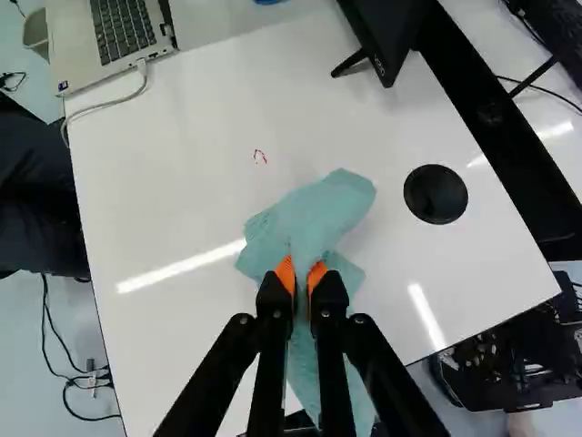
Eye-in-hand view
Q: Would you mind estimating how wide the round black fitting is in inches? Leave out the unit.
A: 3.6
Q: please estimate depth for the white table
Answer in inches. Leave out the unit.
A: 12.5
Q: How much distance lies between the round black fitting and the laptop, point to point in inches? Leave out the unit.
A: 23.4
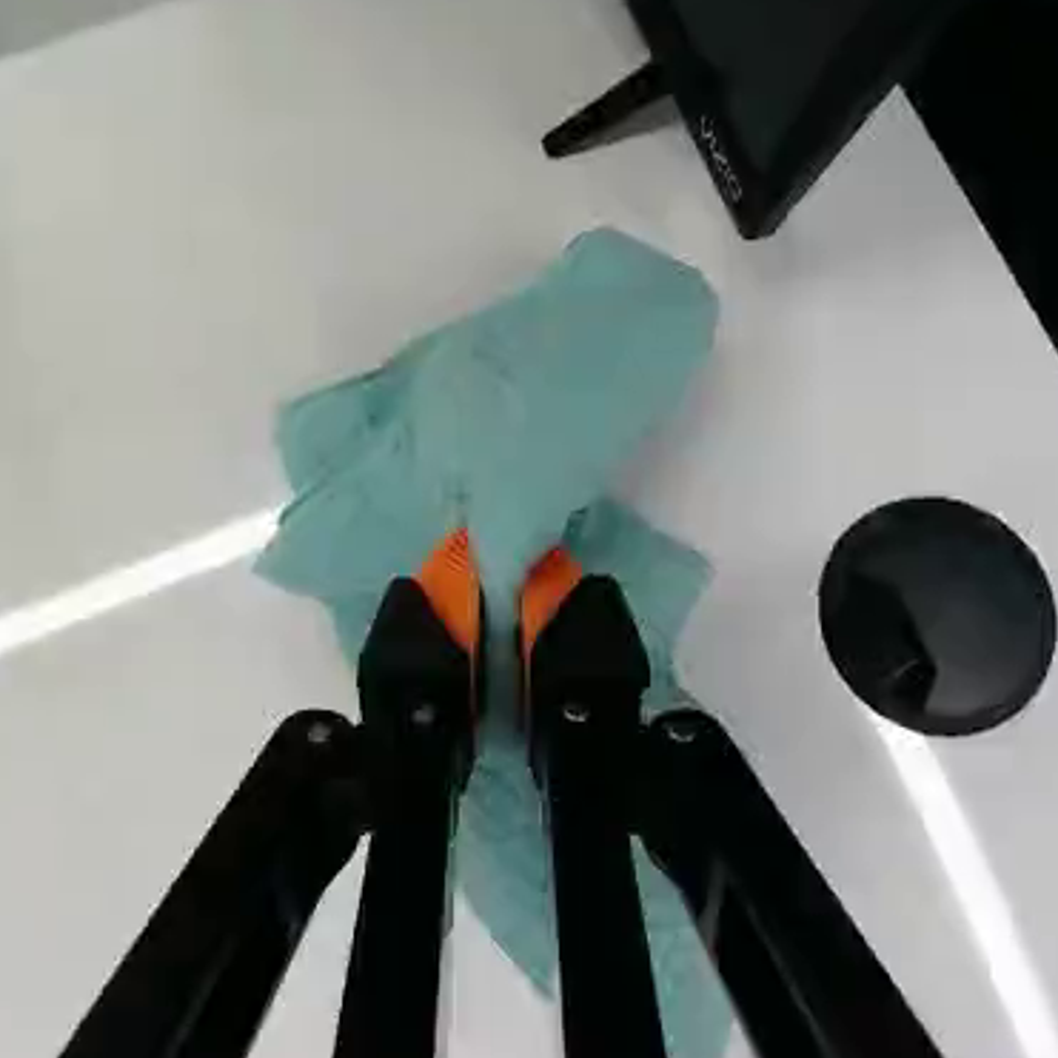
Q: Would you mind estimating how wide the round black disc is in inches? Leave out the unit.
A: 3.6
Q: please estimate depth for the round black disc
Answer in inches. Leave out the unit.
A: 10.3
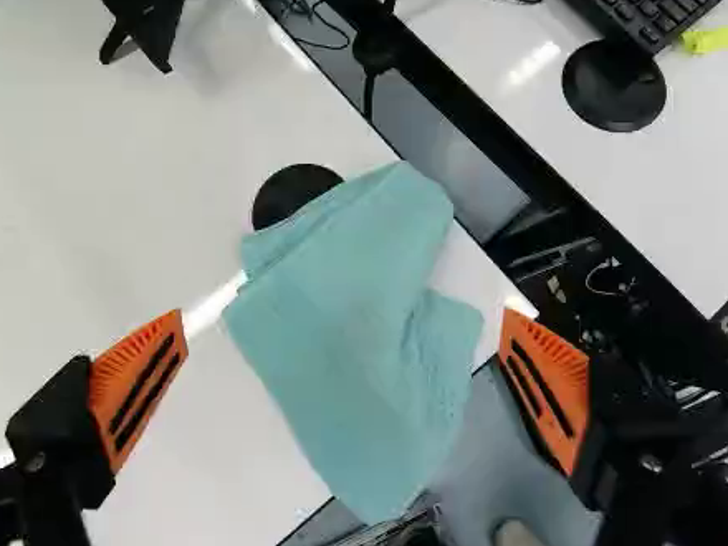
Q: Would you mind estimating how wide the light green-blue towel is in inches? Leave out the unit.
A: 6.5
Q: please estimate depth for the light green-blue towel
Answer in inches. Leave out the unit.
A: 11.3
